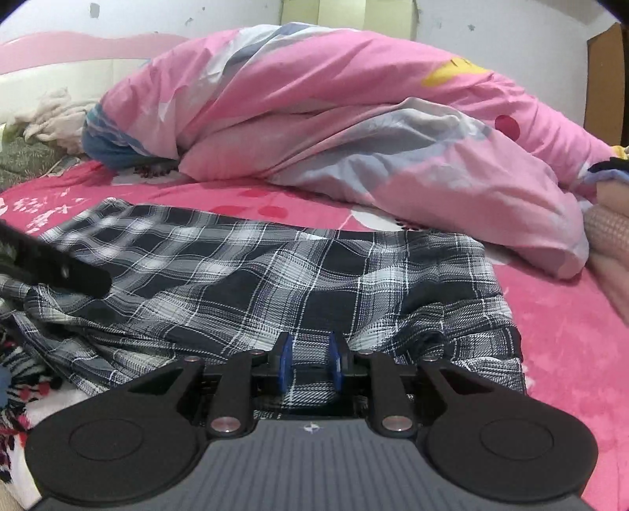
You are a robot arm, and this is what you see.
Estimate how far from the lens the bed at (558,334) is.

20.3 centimeters.

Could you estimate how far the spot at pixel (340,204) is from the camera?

45.0 centimeters.

